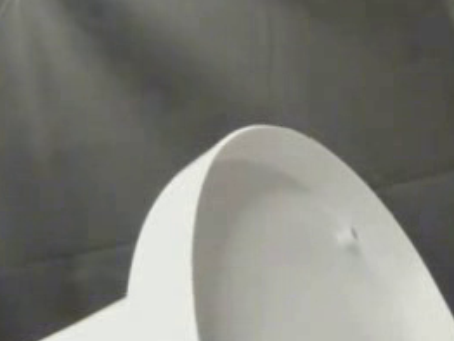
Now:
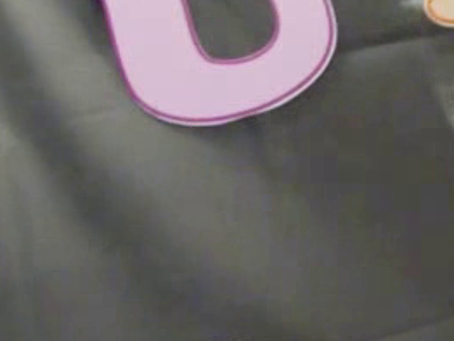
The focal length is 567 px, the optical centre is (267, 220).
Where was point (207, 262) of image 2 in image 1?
[237, 99]
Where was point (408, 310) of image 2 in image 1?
[447, 152]
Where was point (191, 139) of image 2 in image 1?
out of view
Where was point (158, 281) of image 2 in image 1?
[185, 121]
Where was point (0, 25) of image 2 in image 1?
out of view
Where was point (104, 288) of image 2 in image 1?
[127, 131]
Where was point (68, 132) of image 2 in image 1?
out of view
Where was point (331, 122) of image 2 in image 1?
out of view
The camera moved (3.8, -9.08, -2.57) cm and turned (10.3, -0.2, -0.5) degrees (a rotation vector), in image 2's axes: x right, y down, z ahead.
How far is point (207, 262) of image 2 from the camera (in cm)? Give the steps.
In image 1: (237, 99)
Lens distortion: too large to triangulate
Depth by eye: about 61.3 cm
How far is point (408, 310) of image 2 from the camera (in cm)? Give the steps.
In image 1: (447, 152)
Lens distortion: too large to triangulate
Depth by eye: about 60.6 cm
